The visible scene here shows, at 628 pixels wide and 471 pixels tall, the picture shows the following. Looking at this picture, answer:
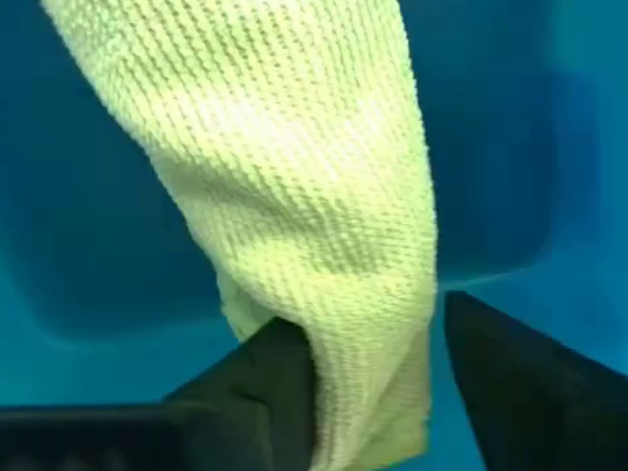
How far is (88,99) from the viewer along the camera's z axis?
0.416 feet

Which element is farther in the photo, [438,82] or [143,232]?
[143,232]

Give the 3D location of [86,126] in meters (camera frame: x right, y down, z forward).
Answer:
(-0.064, -0.031, 0.131)

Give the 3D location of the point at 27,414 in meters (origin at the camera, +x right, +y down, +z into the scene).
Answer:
(-0.022, 0.014, 0.036)

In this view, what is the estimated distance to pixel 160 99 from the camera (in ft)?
0.24

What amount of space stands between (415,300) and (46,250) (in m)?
0.12

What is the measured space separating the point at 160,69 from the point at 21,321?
0.436ft

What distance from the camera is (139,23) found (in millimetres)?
68

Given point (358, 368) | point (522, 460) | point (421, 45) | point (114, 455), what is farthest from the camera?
point (421, 45)

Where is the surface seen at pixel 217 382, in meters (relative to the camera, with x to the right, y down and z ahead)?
(-0.013, 0.021, 0.063)

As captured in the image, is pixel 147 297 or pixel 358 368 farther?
pixel 147 297

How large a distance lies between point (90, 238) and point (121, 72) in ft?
0.29

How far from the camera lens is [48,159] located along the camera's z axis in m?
0.14

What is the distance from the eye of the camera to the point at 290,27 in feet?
0.23

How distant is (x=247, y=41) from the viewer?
6.9 cm

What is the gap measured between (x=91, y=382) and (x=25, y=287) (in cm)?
4.0

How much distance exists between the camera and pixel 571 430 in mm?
55

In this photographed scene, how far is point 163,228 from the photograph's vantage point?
0.466ft

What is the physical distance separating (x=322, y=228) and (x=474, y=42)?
0.07 metres

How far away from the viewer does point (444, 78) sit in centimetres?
11.5

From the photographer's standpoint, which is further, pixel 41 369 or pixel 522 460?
pixel 41 369

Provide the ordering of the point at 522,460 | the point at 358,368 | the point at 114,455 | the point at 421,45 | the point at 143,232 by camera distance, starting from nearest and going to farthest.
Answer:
the point at 114,455, the point at 522,460, the point at 358,368, the point at 421,45, the point at 143,232

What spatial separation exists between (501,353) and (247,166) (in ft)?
0.18
